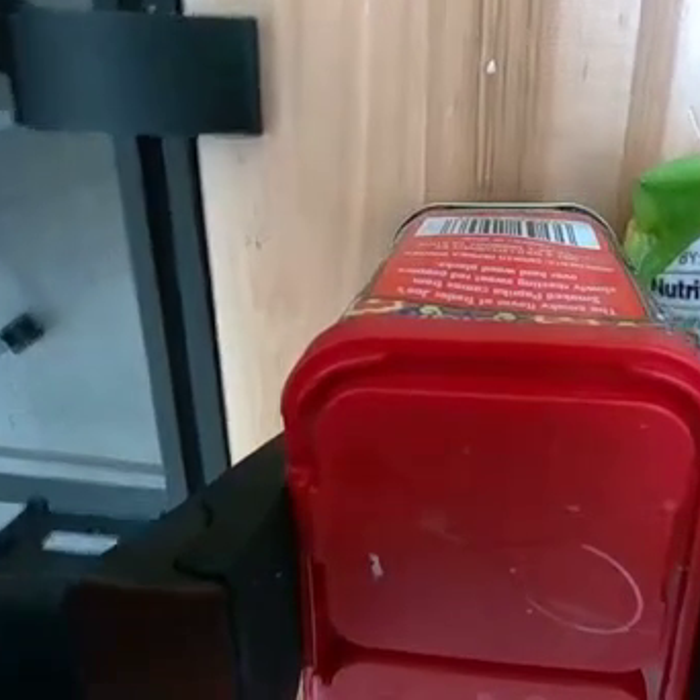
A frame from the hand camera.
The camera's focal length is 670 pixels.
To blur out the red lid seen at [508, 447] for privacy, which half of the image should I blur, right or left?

Right.

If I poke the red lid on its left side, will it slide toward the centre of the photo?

No.

